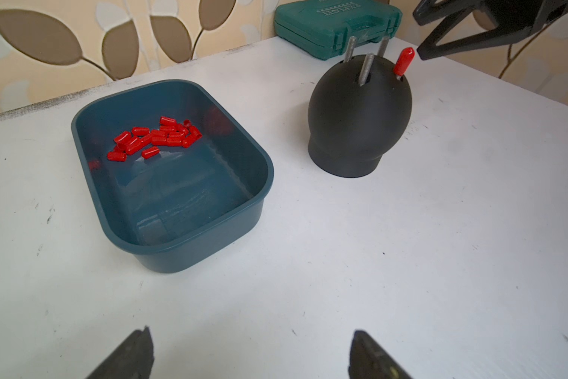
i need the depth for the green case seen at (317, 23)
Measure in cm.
53.2 cm
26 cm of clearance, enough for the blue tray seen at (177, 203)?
yes
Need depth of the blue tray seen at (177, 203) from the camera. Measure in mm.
303 mm
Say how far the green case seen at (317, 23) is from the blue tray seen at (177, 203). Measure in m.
0.481 m
